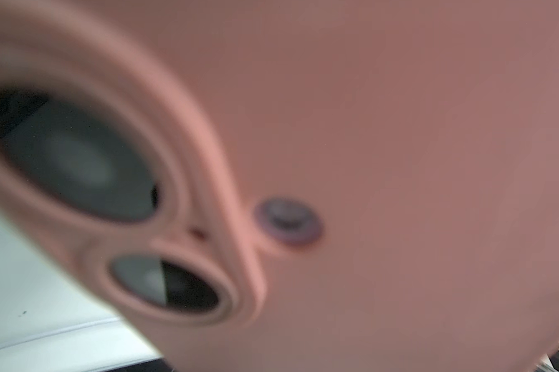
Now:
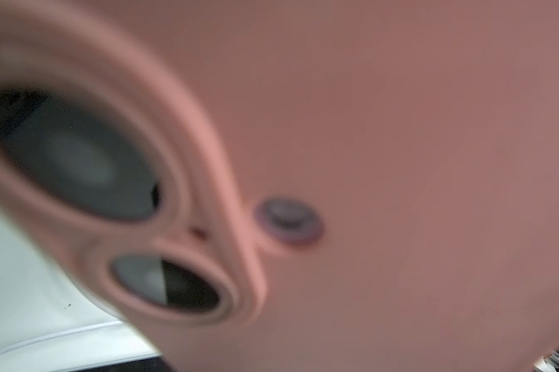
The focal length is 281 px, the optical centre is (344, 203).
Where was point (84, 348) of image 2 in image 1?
[44, 357]
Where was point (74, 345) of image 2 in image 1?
[32, 354]
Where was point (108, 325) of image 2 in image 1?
[73, 330]
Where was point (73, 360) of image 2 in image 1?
out of view
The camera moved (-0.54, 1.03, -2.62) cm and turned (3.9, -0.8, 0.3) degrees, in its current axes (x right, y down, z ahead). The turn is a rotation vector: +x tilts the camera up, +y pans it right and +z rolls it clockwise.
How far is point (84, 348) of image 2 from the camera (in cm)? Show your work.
Match in image 1: (44, 357)
Lens distortion: small, but non-square pixels can throw off triangulation
Depth ≈ 22.3 cm
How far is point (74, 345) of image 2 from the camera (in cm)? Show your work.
Match in image 1: (32, 354)
Lens distortion: small, but non-square pixels can throw off triangulation
Depth ≈ 22.0 cm
